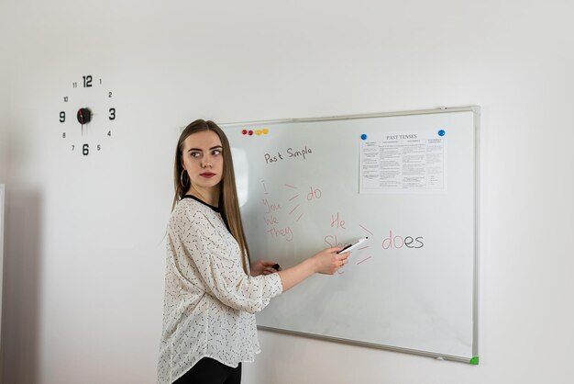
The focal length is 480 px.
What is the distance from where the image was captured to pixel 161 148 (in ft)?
7.16

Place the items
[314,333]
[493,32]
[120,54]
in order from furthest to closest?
1. [120,54]
2. [314,333]
3. [493,32]

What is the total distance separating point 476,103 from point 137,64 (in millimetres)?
1532

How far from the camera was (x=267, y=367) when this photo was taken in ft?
6.33

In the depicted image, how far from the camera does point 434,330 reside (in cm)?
160

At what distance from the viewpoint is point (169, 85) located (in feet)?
7.10

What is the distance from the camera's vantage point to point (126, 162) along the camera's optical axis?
229 cm

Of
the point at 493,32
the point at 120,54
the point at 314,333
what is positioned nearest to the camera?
the point at 493,32

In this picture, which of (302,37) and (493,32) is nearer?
(493,32)

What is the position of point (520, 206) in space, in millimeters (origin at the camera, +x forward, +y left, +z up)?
(1489, -725, -44)

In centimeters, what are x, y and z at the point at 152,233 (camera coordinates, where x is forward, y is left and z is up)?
(221, 62, -19)

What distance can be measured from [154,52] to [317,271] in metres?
1.29

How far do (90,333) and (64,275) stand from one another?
1.09 ft

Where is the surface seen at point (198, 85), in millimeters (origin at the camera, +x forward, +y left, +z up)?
(2076, 383, 459)

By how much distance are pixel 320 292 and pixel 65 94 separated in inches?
66.9

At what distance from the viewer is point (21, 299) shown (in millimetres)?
2646

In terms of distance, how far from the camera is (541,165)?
146 cm

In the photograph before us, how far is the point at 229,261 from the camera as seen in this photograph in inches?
59.5

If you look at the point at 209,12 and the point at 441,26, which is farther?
the point at 209,12

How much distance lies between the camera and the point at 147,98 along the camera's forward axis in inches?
87.5

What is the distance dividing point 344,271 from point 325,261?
150mm

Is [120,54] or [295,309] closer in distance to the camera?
[295,309]

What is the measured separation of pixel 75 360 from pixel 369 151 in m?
1.88
